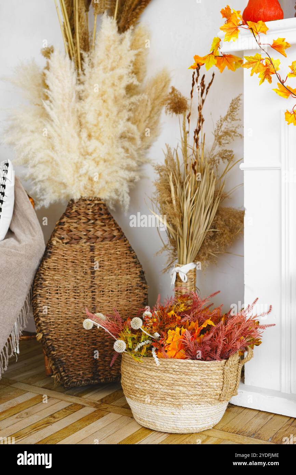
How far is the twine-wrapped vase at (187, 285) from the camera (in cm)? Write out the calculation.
Edge pixels: (195, 268), (175, 296)
True size: about 10.4 cm
Apparent size = sqrt((195 - 175)^2 + (296 - 268)^2) = 34 px
Focal length: about 980 px
Distance = focal length * true size / apparent size = 980 * 10.4 / 34 = 299.8 cm
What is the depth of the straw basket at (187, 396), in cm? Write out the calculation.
Edge pixels: (121, 360), (252, 356)
True size: about 34.4 cm
Apparent size = sqrt((252 - 121)^2 + (360 - 356)^2) = 131 px
Distance = focal length * true size / apparent size = 980 * 34.4 / 131 = 257.3 cm
